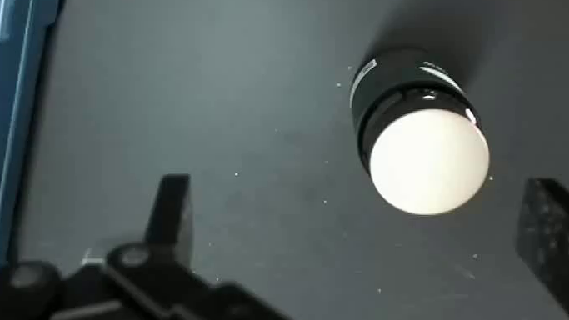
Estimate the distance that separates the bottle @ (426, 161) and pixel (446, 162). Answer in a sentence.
My estimate is 0.4 inches.
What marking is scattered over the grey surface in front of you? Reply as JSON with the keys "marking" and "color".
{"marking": "small specks", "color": "white"}
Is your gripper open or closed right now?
It is open.
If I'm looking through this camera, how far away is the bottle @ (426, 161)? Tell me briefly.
Roughly 11.4 inches.
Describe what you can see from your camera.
A dark bottle-like container with a round white top is on a plain grey surface dotted with small light specks. Black gripper parts show at the lower left and the right edge, and part of a blue object is visible along the left edge.
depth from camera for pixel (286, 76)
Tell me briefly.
15.8 inches, roughly.
